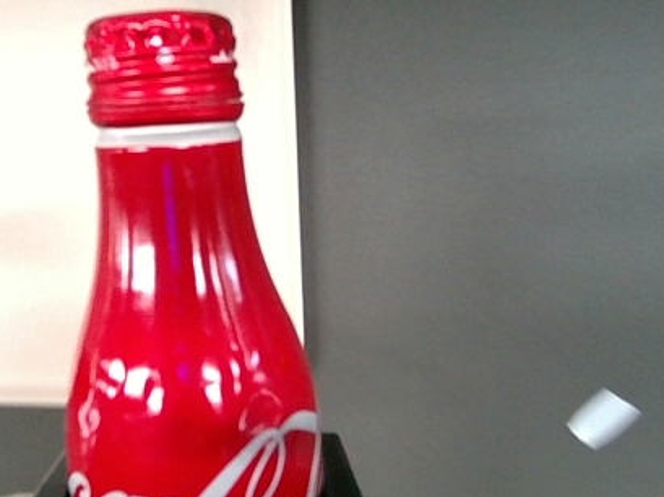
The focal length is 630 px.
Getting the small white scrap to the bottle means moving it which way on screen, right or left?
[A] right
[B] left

B

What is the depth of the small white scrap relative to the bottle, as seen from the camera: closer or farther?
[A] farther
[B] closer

A

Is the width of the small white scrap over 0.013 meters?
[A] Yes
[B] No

A

